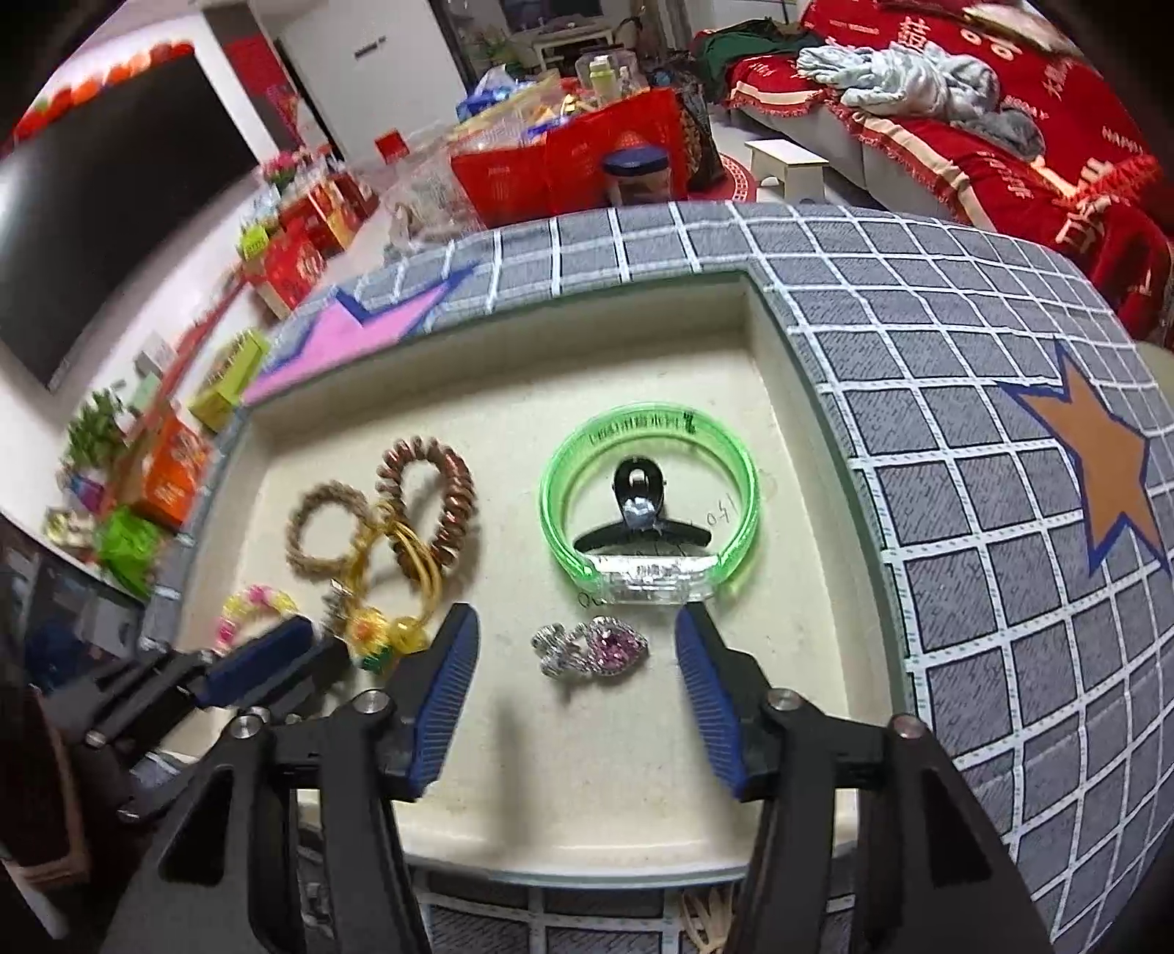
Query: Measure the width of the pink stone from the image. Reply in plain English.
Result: About 0.5 inches across.
